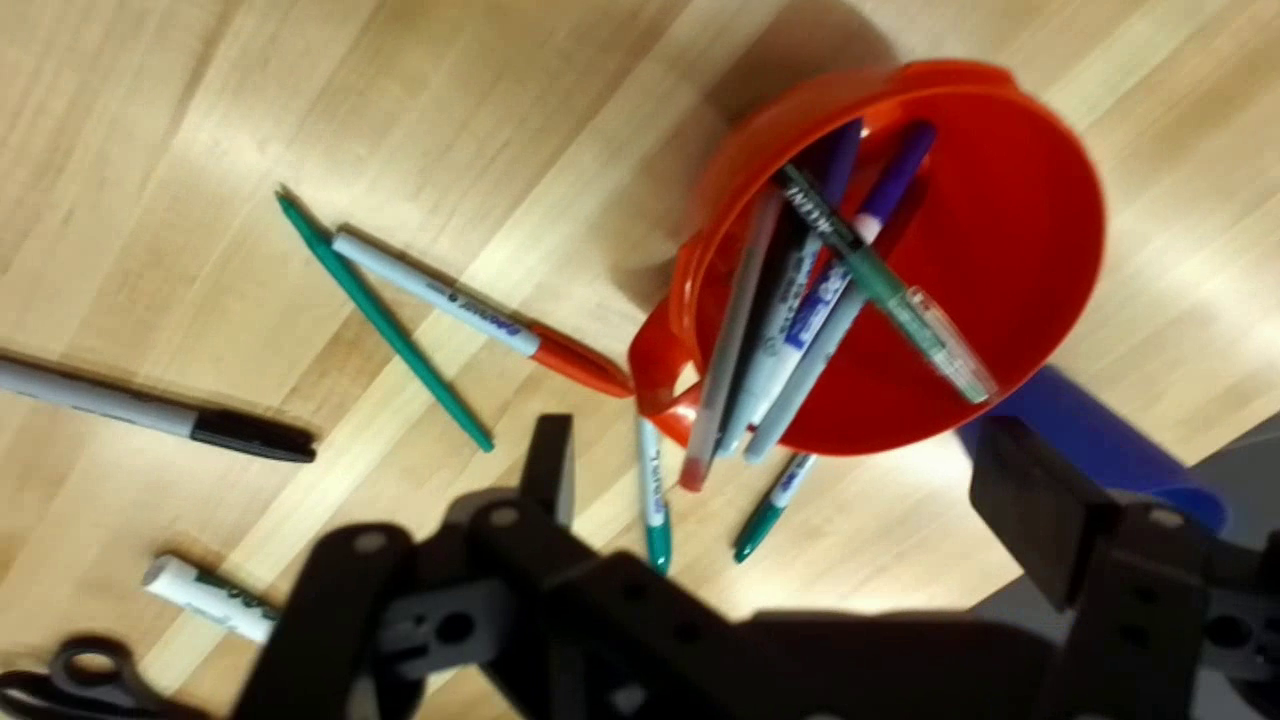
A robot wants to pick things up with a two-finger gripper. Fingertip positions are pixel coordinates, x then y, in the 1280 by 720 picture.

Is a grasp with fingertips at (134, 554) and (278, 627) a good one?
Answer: Yes

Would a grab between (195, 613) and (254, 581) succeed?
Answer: Yes

